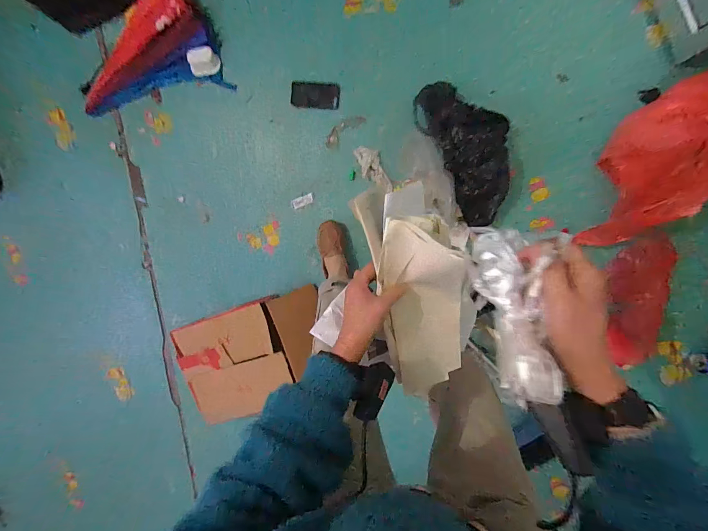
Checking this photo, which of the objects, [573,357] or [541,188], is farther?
[541,188]

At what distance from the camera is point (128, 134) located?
109.0cm

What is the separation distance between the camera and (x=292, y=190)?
3.622ft

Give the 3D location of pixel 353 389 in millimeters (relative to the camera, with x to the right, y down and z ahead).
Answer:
(0, 145, 387)

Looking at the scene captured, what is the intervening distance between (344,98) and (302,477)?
3.280 ft

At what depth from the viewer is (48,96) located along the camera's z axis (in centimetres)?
105.4

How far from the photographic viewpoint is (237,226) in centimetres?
116.4

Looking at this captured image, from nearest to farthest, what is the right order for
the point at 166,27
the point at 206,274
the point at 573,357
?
the point at 573,357
the point at 166,27
the point at 206,274

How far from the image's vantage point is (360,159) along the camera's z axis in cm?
103.8

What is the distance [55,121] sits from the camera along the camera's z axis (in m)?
1.069

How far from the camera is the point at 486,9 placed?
937 millimetres

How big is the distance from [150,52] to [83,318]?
83.8 cm

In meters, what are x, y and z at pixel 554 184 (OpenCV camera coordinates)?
(0.612, -0.246, 1.012)

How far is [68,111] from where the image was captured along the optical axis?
1100 millimetres

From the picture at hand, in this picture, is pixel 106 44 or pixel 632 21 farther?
pixel 106 44

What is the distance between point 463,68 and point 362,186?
45.6cm

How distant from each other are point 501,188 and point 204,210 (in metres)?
0.962

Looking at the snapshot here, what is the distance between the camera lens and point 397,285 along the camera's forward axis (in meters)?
0.443

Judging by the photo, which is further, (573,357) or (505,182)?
(505,182)

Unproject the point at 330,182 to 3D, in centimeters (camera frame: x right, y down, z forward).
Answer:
(-7.8, -27.3, 108.9)

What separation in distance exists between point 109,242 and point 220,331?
54.7cm

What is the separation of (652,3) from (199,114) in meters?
1.294

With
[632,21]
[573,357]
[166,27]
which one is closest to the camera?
[573,357]
